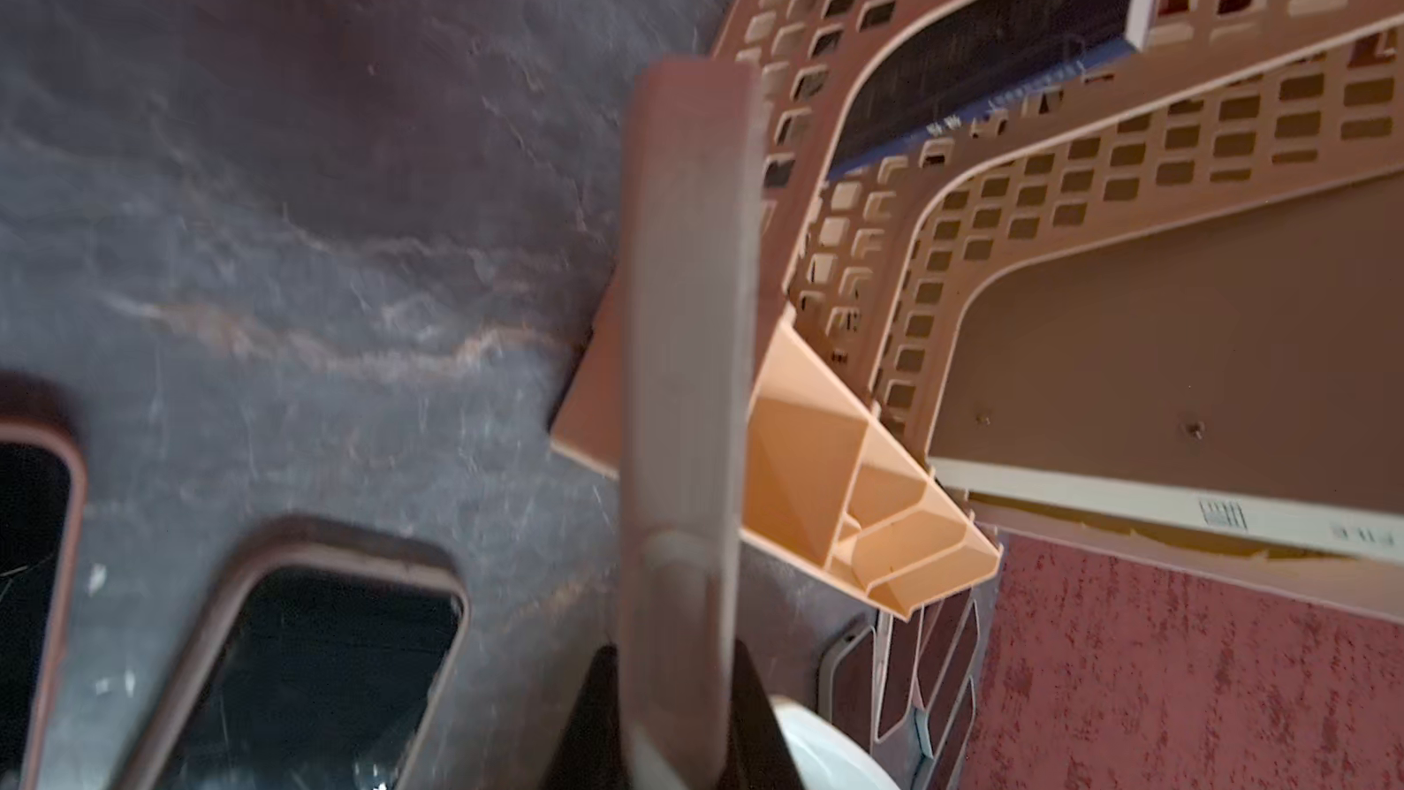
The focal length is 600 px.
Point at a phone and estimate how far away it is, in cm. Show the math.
Location: (273, 750)
Endpoints: (172, 673), (409, 769)
Span in pixels = sqrt((409 - 172)**2 + (769 - 673)**2) = 256 px
Physical span ~ 8.1 cm
Distance from the camera = focal length * physical span / span in pixels = 600 * 8.1 / 256 = 19.0 cm
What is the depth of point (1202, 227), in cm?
28.2
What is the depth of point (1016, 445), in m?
0.29
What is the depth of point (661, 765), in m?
0.07
